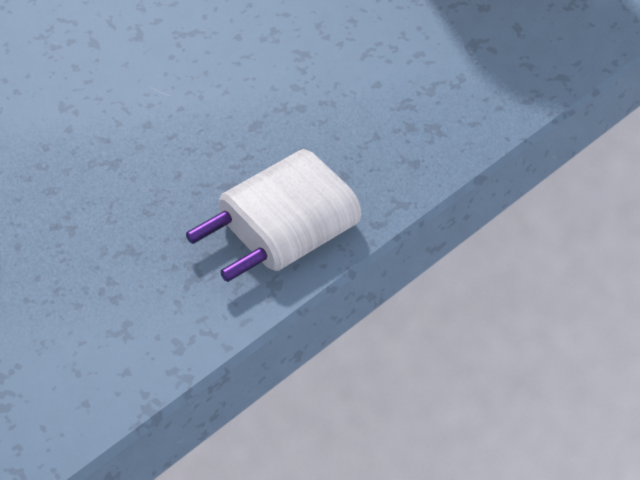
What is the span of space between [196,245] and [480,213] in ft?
0.329

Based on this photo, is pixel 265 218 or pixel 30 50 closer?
pixel 265 218

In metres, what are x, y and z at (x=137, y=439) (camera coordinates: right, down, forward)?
(-0.052, 0.057, 0.355)

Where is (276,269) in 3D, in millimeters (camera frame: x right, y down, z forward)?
(-13, 9, 386)

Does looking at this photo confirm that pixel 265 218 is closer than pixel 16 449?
No

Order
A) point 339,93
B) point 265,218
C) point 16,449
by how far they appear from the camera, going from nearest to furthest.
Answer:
point 16,449 → point 265,218 → point 339,93

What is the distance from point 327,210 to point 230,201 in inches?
1.20

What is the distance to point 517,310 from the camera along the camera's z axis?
122.1 centimetres

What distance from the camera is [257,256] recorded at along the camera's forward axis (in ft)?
1.254

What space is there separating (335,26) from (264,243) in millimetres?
118

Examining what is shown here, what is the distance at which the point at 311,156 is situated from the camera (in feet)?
1.313

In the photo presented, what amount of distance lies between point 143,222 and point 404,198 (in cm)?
8.5

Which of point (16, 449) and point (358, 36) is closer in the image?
point (16, 449)

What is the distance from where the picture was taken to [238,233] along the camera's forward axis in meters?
0.396

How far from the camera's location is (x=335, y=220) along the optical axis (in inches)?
15.29

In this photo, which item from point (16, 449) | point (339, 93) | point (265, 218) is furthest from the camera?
point (339, 93)

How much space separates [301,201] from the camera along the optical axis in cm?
38.8

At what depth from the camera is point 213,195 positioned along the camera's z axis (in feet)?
1.349

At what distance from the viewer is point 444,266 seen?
1257mm

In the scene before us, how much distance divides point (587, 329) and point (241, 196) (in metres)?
0.869

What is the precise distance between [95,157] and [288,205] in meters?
0.077

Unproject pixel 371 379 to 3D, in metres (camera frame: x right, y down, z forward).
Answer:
(0.048, 0.131, 1.172)

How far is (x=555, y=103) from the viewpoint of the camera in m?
0.437
